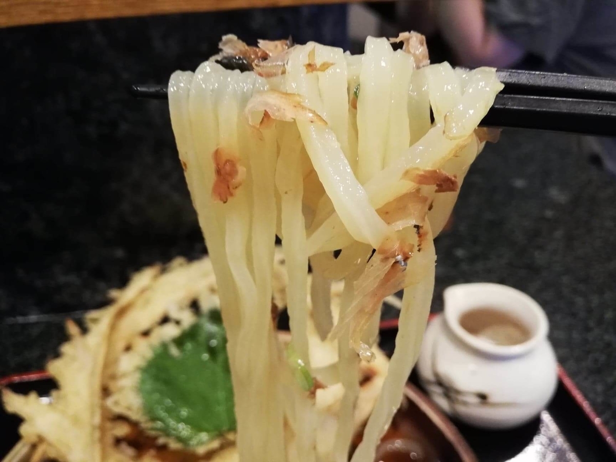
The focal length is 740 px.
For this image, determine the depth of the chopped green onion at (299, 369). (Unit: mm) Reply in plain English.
The camera depth at the chopped green onion at (299, 369) is 311 mm.
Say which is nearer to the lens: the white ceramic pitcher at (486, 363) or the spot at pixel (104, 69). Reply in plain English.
Of the white ceramic pitcher at (486, 363) and the spot at pixel (104, 69), the lower depth value goes to the white ceramic pitcher at (486, 363).
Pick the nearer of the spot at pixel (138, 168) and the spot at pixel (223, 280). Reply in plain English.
Checking the spot at pixel (138, 168) against the spot at pixel (223, 280), the one with less depth is the spot at pixel (223, 280).
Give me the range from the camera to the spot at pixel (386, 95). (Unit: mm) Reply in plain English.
The spot at pixel (386, 95) appears at a camera distance of 276 mm.
